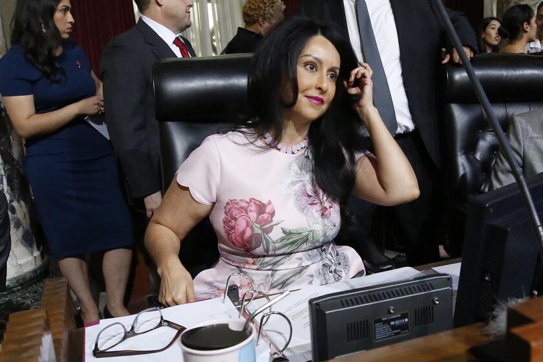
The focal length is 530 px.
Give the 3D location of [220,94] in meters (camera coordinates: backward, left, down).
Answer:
(-1.48, 0.14, -0.24)

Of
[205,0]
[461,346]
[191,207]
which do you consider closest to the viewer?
[461,346]

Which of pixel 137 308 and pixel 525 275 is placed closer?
pixel 525 275

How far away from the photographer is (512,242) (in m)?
0.68

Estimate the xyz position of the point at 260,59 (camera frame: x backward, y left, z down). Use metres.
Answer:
(-1.35, 0.03, -0.31)

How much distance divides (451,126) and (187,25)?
1.10 metres

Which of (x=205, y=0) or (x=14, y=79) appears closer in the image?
(x=14, y=79)

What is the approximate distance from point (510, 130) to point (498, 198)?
1147 millimetres

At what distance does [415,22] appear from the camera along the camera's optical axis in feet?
6.42

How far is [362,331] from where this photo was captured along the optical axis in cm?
69

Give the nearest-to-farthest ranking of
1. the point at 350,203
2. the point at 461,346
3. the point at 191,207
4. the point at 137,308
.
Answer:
the point at 461,346 < the point at 191,207 < the point at 350,203 < the point at 137,308

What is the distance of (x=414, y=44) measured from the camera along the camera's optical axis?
76.4 inches

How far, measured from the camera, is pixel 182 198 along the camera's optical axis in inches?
51.1

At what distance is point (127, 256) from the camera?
2.35 meters

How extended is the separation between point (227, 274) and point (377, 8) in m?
1.21

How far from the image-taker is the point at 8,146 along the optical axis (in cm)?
264

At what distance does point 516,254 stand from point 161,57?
5.08 feet

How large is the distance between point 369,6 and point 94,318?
168 cm

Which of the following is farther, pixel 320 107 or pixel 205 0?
pixel 205 0

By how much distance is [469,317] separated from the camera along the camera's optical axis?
73 cm

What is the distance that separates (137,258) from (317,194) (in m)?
1.46

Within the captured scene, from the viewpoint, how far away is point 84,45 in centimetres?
488

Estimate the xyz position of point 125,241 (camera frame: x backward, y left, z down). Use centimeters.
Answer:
(-232, 64, 26)
